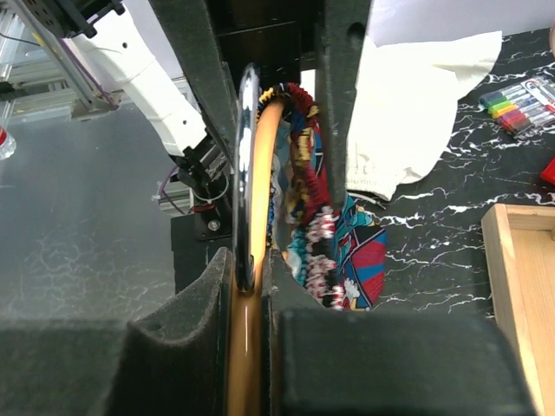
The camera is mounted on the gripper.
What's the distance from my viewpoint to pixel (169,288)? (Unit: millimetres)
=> approximately 597 mm
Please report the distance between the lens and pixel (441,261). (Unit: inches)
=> approximately 22.7 in
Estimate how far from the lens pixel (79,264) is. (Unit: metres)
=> approximately 0.635 m
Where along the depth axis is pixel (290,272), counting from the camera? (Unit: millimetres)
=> approximately 109 mm
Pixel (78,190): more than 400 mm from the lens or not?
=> yes
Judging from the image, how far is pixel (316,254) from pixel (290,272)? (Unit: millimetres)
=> approximately 82 mm
